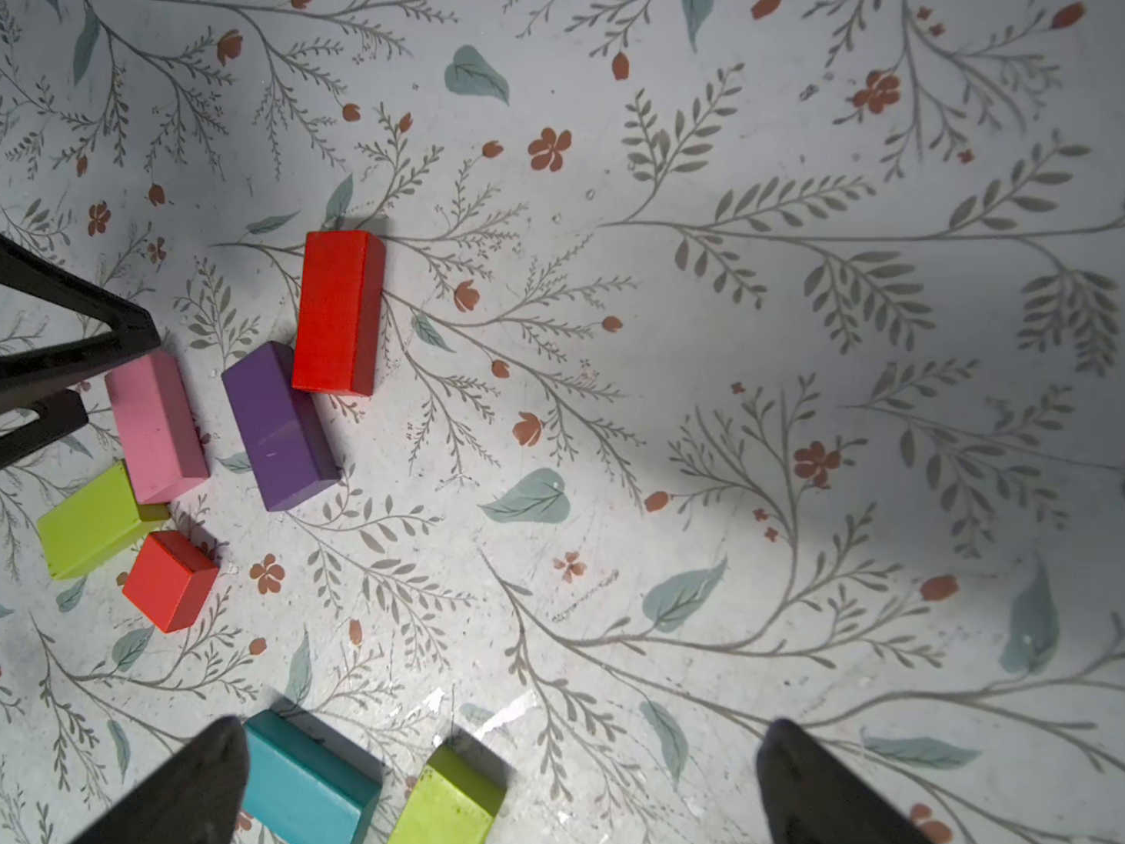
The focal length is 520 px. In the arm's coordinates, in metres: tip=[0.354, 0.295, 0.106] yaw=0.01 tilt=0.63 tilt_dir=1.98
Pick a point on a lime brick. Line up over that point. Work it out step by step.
Lime brick: pixel (431, 832)
Where the gripper would land: (583, 632)
Gap right in the image: about -0.052 m
Gap up in the image: about -0.064 m
Image right, in the arm's axes = (cos(yaw), sin(yaw)) = (cos(0.01), sin(0.01)) = (1.000, 0.010)
Image up, in the arm's axes = (-sin(yaw), cos(yaw)) = (-0.010, 1.000)
Move = gap right * image right + gap up * image up = -0.052 * (1.000, 0.010) + (-0.064) * (-0.010, 1.000) = (-0.051, -0.065) m
Target = tip + move = (0.354, 0.295) + (-0.051, -0.065) = (0.303, 0.230) m
Length of the move = sqrt((-0.051)^2 + (-0.065)^2) = 0.083 m
Lined up before moving (within 0.02 m)? 0.083 >= 0.02, so no
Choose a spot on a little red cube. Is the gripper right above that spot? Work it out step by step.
Little red cube: pixel (170, 579)
Where the gripper would land: (583, 632)
Gap right in the image: about -0.174 m
Gap up in the image: about 0.013 m
Image right, in the arm's axes = (cos(yaw), sin(yaw)) = (cos(0.01), sin(0.01)) = (1.000, 0.010)
Image up, in the arm's axes = (-sin(yaw), cos(yaw)) = (-0.010, 1.000)
Move = gap right * image right + gap up * image up = -0.174 * (1.000, 0.010) + 0.013 * (-0.010, 1.000) = (-0.174, 0.011) m
Target = tip + move = (0.354, 0.295) + (-0.174, 0.011) = (0.180, 0.306) m
Length of the move = sqrt((-0.174)^2 + 0.011^2) = 0.174 m
Lined up (within 0.02 m)? 0.174 >= 0.02, so no
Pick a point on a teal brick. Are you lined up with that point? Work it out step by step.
Teal brick: pixel (304, 791)
Where the gripper would land: (583, 632)
Gap right in the image: about -0.105 m
Gap up in the image: about -0.059 m
Image right, in the arm's axes = (cos(yaw), sin(yaw)) = (cos(0.01), sin(0.01)) = (1.000, 0.010)
Image up, in the arm's axes = (-sin(yaw), cos(yaw)) = (-0.010, 1.000)
Move = gap right * image right + gap up * image up = -0.105 * (1.000, 0.010) + (-0.059) * (-0.010, 1.000) = (-0.104, -0.060) m
Target = tip + move = (0.354, 0.295) + (-0.104, -0.060) = (0.250, 0.235) m
Length of the move = sqrt((-0.104)^2 + (-0.060)^2) = 0.120 m
Lined up (within 0.02 m)? 0.120 >= 0.02, so no
